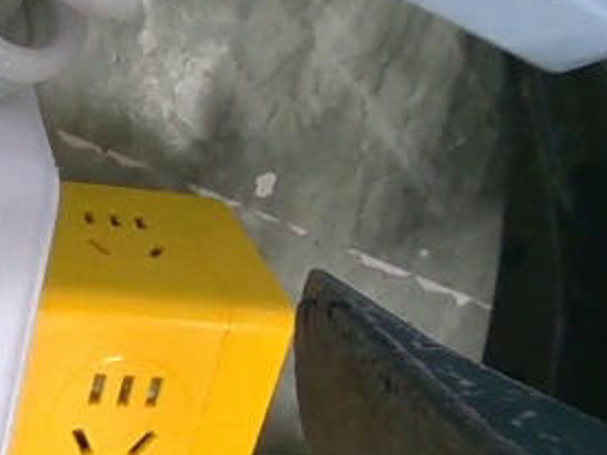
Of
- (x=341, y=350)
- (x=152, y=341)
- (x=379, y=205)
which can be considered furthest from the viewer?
(x=379, y=205)

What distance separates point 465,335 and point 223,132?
4.63 inches

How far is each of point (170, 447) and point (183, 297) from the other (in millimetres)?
34

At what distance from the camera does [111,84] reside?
236mm

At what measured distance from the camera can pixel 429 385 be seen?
0.336ft

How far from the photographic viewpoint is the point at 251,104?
25.6 cm

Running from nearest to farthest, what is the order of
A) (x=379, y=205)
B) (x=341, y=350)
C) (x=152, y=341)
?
1. (x=341, y=350)
2. (x=152, y=341)
3. (x=379, y=205)

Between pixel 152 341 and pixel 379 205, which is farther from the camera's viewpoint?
pixel 379 205

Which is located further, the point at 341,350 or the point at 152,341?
the point at 152,341

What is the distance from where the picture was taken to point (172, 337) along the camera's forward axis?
0.20 meters

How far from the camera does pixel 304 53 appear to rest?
0.26 m

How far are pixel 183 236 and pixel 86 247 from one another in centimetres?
2.7

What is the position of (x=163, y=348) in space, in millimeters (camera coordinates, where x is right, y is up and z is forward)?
(-29, -25, 198)

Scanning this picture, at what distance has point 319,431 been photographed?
0.458 feet

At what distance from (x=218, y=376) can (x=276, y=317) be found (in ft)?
0.06

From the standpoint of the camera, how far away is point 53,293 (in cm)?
18.8

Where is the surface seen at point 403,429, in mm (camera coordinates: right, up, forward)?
(10, -21, 106)

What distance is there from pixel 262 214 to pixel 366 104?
0.04 m

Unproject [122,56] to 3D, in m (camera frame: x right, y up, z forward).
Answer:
(-0.046, 0.043, 0.234)

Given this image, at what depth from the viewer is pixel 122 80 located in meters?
0.24

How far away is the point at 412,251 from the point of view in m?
0.30

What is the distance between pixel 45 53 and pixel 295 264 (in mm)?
140
